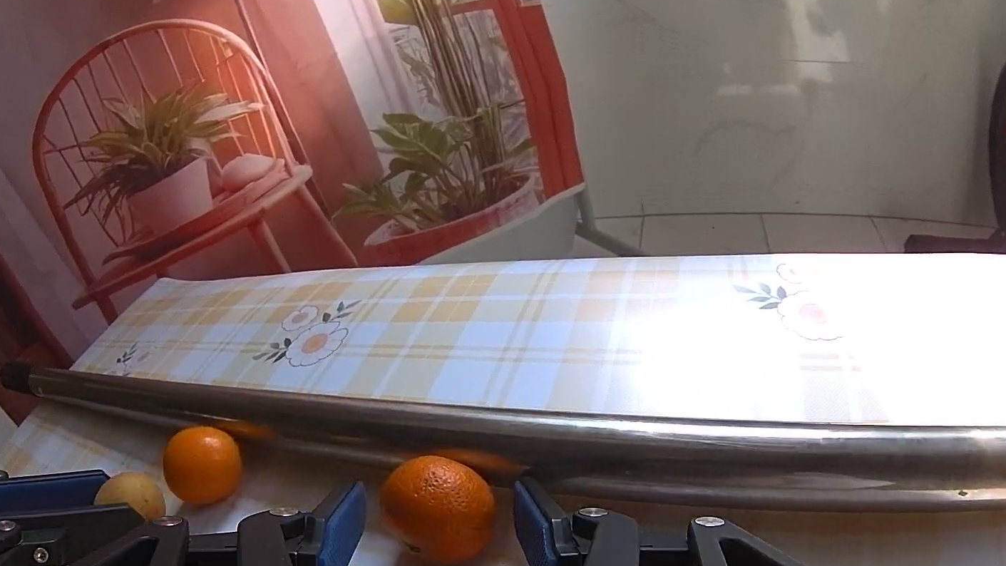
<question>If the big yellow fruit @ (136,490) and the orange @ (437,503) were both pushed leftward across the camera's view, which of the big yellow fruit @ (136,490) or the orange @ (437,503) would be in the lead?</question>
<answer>the big yellow fruit</answer>
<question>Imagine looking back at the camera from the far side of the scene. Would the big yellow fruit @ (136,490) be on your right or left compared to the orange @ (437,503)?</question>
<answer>right</answer>
